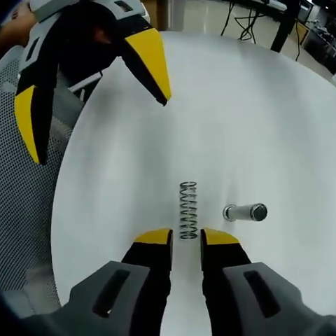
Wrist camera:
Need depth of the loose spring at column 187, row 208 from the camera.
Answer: Roughly 130 mm from the viewpoint.
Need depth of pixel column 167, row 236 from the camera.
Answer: Roughly 95 mm from the viewpoint.
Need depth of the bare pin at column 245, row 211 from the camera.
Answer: Roughly 83 mm from the viewpoint.
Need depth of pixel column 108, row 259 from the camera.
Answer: Roughly 121 mm from the viewpoint.
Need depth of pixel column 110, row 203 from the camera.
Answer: Roughly 140 mm from the viewpoint.
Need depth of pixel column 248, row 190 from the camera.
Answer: Roughly 133 mm from the viewpoint.
